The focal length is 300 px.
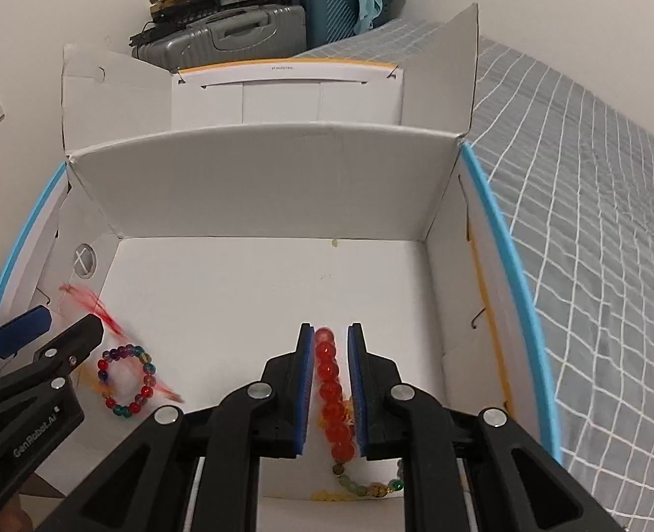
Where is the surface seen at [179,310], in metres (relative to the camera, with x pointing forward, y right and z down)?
(0.236, -0.128, 0.038)

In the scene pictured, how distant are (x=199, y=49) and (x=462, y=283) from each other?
0.673 meters

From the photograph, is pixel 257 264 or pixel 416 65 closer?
pixel 257 264

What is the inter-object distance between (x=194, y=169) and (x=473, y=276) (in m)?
0.211

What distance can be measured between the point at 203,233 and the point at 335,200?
13.2cm

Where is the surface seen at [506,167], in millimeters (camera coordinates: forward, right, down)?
(375, 267, -146)

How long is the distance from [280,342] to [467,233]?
15.5 centimetres

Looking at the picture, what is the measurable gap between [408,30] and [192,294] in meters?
1.020

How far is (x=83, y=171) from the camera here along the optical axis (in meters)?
0.194

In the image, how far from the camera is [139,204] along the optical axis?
235 mm

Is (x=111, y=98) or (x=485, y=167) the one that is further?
(x=485, y=167)

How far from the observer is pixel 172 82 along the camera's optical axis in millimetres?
347

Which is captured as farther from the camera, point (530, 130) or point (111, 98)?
point (530, 130)

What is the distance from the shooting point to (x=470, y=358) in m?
0.167

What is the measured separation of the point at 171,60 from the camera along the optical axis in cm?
45.4

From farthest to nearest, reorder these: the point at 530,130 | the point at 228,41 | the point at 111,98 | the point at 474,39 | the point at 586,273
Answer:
1. the point at 228,41
2. the point at 530,130
3. the point at 586,273
4. the point at 111,98
5. the point at 474,39

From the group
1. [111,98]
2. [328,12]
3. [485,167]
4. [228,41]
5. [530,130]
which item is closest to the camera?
[111,98]

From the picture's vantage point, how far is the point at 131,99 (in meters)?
0.261

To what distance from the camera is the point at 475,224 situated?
164mm

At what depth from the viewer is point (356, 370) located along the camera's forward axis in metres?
0.092

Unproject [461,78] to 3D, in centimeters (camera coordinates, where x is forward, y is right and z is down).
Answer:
(17.9, 10.2, -14.2)

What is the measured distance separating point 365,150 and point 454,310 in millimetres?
128

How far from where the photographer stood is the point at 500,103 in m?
0.527
